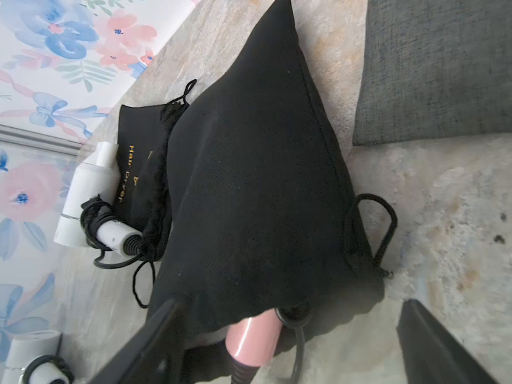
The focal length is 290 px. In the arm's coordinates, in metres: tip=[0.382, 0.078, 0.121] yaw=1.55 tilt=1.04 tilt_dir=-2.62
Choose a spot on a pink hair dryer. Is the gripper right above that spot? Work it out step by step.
Pink hair dryer: pixel (254, 339)
Where the gripper would land: (423, 296)
Gap right in the image ≈ -0.094 m
Gap up in the image ≈ -0.027 m
Image right, in the arm's axes = (cos(yaw), sin(yaw)) = (cos(1.55), sin(1.55)) = (0.021, 1.000)
Image up, in the arm's axes = (-sin(yaw), cos(yaw)) = (-1.000, 0.021)
Move = gap right * image right + gap up * image up = -0.094 * (0.021, 1.000) + (-0.027) * (-1.000, 0.021) = (0.025, -0.095) m
New position = tip + move = (0.382, 0.078) + (0.025, -0.095) = (0.407, -0.017) m
Distance to move = sqrt(0.025^2 + (-0.095)^2) = 0.098 m
Lined up (within 0.02 m)? 0.098 >= 0.02, so no
